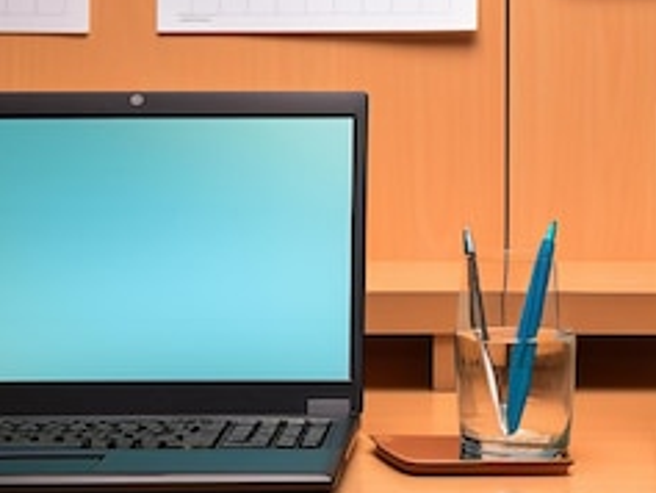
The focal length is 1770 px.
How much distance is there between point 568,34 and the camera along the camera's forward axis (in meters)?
1.95

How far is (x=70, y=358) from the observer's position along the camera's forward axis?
1.57 meters

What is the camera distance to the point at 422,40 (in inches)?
77.9

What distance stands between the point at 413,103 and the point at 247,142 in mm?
428

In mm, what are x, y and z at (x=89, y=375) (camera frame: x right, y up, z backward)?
(-204, -110, -1567)

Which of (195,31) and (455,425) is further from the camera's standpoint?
(195,31)

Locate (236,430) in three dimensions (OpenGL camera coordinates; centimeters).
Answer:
(-7, -15, -148)

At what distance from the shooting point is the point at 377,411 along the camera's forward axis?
1.71m

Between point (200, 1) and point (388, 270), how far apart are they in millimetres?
371

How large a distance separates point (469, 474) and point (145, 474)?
0.86ft

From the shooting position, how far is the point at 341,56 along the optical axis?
1.99m

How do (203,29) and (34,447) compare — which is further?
(203,29)

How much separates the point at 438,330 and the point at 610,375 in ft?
0.68

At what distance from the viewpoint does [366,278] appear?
1.72 m

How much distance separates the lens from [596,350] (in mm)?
1880

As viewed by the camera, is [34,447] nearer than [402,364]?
Yes

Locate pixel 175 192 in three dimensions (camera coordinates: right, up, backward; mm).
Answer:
(-134, 48, -1598)

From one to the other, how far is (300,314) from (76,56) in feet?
1.93

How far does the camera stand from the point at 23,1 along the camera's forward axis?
6.62 feet

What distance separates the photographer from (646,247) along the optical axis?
197 cm

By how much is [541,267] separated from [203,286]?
313 mm
